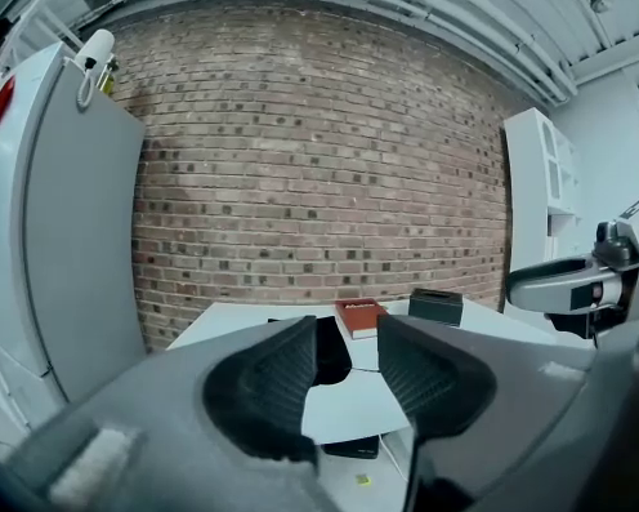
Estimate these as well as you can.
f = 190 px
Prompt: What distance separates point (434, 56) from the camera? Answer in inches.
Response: 28.2 inches

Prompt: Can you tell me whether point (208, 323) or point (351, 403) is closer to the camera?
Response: point (351, 403)

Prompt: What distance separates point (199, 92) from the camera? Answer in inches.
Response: 25.4 inches

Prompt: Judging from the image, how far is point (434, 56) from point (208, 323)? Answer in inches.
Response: 73.9 inches

